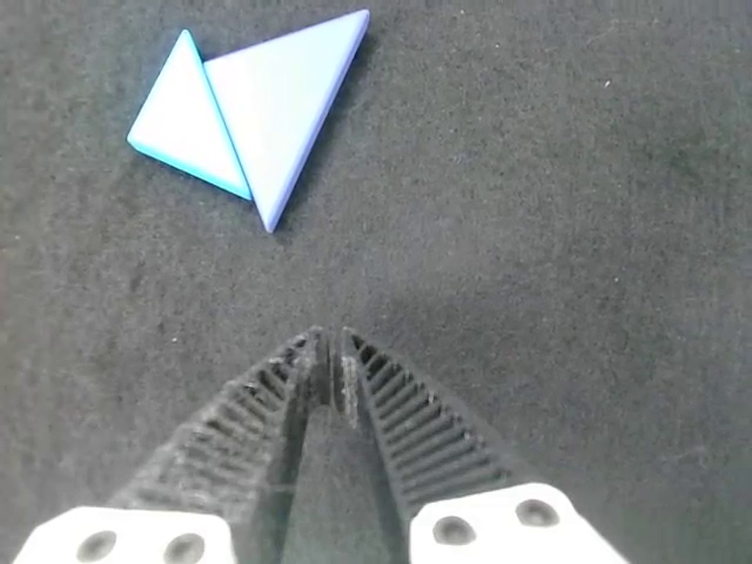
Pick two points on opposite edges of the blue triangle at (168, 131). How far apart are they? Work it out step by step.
Actual size: about 2.5 cm
Edge pixels: (132, 145), (220, 113)
Apparent size = sqrt((220 - 132)^2 + (145 - 113)^2) = 94 px
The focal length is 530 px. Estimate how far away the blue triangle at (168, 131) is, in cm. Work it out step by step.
Depth = focal length * actual size / apparent size = 530 * 2.5 / 94 = 14.1 cm
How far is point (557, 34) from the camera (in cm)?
16.5
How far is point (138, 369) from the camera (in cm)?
14.3
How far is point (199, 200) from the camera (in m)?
0.150
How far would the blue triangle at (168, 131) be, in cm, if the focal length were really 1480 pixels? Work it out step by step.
Depth = focal length * actual size / apparent size = 1480 * 2.5 / 94 = 39.4 cm
